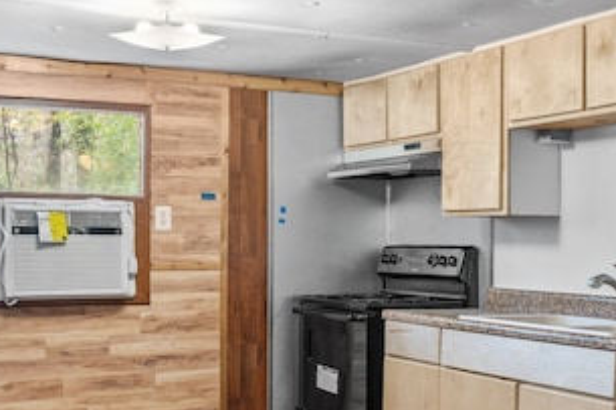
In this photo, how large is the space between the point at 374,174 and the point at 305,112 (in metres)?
0.60

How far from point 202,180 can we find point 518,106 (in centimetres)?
182

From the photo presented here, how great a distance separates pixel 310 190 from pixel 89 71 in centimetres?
144

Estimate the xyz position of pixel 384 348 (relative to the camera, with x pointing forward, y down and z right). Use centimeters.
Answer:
(460, 70, 37)

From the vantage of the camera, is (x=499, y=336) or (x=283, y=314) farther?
(x=283, y=314)

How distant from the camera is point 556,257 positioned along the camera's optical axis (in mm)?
4489

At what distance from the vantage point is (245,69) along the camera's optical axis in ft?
17.0

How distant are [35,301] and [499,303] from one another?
2.34 metres

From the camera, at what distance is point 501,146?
434 centimetres

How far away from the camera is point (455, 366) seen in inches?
159

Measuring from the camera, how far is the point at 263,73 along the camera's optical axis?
5.31m

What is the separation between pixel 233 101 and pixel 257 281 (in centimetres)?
102

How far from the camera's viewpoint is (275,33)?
13.8 feet

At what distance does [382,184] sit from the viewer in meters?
5.71

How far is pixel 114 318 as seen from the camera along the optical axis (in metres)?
4.92

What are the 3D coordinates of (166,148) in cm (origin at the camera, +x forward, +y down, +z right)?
(510, -30, -77)

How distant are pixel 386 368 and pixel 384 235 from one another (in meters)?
1.33

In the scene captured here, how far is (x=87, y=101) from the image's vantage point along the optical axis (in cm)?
492

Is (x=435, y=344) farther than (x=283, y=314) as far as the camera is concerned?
No

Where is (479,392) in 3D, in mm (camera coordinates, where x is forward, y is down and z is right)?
(3867, 772, 703)

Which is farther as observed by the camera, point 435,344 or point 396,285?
point 396,285
